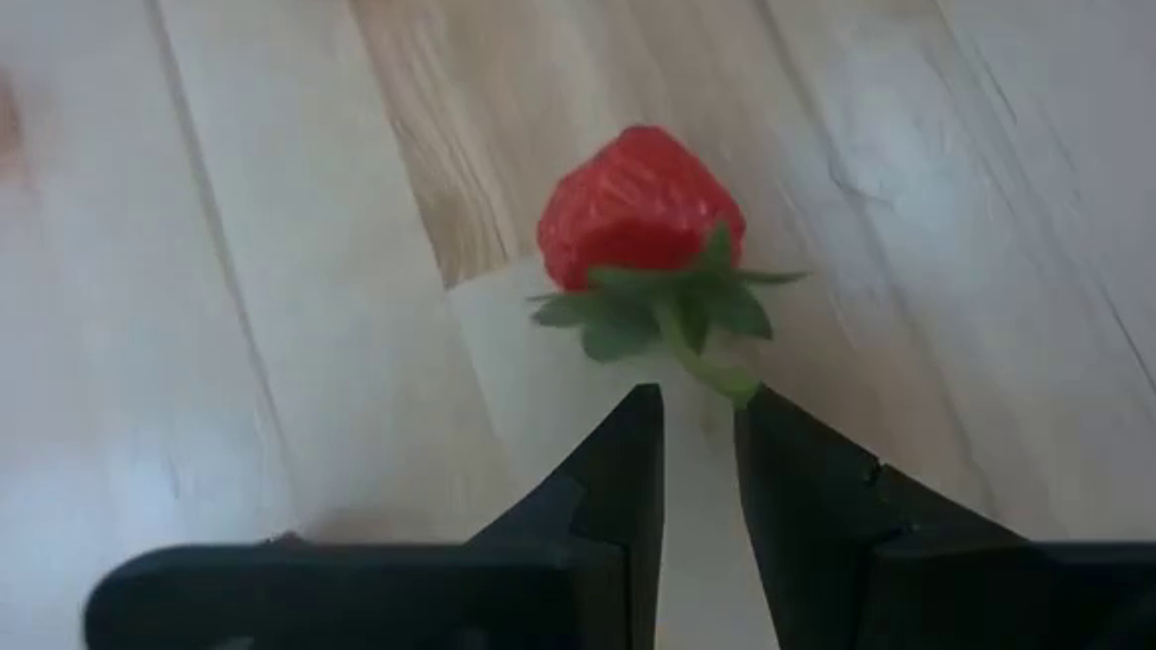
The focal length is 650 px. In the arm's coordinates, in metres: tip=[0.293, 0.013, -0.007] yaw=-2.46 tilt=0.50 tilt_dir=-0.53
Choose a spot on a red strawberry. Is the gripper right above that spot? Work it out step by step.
Red strawberry: at (640, 215)
Spot straight below the gripper: (705, 403)
Gap right in the picture ≈ -0.007 m
Gap up in the picture ≈ 0.028 m
Picture right, in the arm's axes = (cos(yaw), sin(yaw)) = (cos(-2.46), sin(-2.46)) = (-0.777, -0.630)
Picture up, in the arm's axes = (-sin(yaw), cos(yaw)) = (0.630, -0.777)
Move = gap right * picture right + gap up * picture up = -0.007 * (-0.777, -0.630) + 0.028 * (0.630, -0.777) = (0.023, -0.017) m
New position = tip + move = (0.293, 0.013) + (0.023, -0.017) = (0.316, -0.004) m
Length of the move = sqrt(0.023^2 + (-0.017)^2) = 0.029 m
Lined up (within 0.02 m)? 0.029 >= 0.02, so no
